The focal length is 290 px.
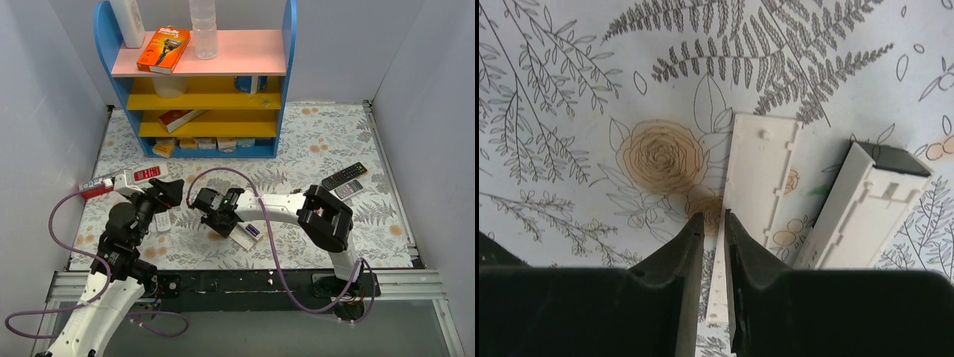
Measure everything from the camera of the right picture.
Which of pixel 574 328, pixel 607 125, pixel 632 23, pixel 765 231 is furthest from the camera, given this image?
pixel 765 231

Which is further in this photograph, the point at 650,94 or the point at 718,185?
the point at 718,185

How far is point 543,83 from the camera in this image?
11.9cm

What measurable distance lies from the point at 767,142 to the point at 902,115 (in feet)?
0.19

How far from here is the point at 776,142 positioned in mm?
133

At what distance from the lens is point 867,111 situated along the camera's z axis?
12.5 cm

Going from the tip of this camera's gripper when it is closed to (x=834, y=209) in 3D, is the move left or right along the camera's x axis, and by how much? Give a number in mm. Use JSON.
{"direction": "right", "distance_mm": 55}

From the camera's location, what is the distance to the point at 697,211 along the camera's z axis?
0.504 ft

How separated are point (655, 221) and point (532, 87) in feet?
0.27

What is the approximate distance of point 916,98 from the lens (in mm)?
122

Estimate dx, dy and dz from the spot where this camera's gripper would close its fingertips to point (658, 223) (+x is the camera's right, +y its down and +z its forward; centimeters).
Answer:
(-3.0, 0.3, 0.8)

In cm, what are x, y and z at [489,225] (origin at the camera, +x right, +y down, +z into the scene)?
(-12.5, 2.4, 15.9)

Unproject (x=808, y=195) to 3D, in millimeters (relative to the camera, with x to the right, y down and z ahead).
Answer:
(47, 7, 148)

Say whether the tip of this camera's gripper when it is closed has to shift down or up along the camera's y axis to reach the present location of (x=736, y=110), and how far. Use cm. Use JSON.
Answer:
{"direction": "up", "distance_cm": 5.0}

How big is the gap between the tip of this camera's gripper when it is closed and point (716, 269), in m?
0.04

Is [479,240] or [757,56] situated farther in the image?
[479,240]

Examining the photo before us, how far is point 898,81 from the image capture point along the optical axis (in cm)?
11.8

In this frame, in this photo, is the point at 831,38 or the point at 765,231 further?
the point at 765,231

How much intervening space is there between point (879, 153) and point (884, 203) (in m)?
0.02

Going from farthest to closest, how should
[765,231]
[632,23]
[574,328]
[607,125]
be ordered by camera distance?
[765,231], [607,125], [632,23], [574,328]

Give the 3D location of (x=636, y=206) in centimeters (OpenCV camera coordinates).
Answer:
(-4.2, 1.3, 15.2)

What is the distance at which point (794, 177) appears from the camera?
0.14 m

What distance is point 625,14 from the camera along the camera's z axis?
0.347 feet

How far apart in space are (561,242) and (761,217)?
11.5 cm

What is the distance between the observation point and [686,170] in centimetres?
14.1

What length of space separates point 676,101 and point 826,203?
8.6 centimetres
